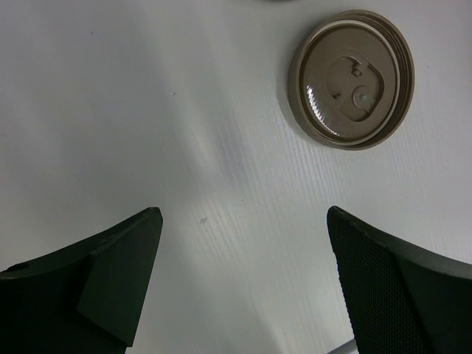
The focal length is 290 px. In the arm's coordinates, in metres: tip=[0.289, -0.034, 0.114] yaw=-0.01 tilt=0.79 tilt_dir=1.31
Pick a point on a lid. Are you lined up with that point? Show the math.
Lid: at (351, 79)
Spot straight below the gripper: (215, 187)
Error right in the picture: about 0.122 m
Error up in the picture: about 0.093 m
Picture right, in the arm's axes = (cos(yaw), sin(yaw)) = (cos(-0.01), sin(-0.01)) = (1.000, -0.010)
Picture up, in the arm's axes = (-sin(yaw), cos(yaw)) = (0.010, 1.000)
Move = error right * picture right + error up * picture up = 0.122 * (1.000, -0.010) + 0.093 * (0.010, 1.000) = (0.123, 0.092) m
New position = tip + move = (0.289, -0.034) + (0.123, 0.092) = (0.412, 0.058) m
Length of the move = sqrt(0.123^2 + 0.092^2) = 0.154 m
Lined up (within 0.02 m)? 0.154 >= 0.02, so no
